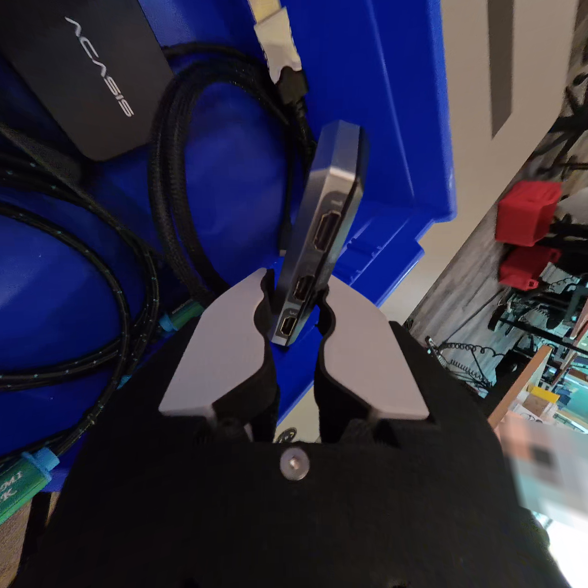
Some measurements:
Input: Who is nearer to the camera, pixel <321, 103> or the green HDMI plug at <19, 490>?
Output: the green HDMI plug at <19, 490>
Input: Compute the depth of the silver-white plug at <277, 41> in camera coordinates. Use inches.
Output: about 5.1 inches
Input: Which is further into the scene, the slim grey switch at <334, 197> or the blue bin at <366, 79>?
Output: the blue bin
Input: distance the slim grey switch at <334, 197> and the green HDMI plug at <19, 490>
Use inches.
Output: about 7.2 inches
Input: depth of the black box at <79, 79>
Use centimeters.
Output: about 10.9 centimeters
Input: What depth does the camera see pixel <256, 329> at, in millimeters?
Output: about 87 millimeters
